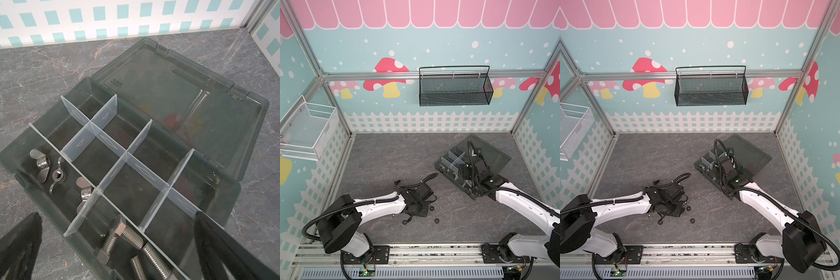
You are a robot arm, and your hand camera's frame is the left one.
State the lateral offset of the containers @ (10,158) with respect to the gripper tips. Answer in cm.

Maybe 16.8cm left.

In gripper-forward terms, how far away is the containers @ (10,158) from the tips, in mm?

About 149mm along the axis.

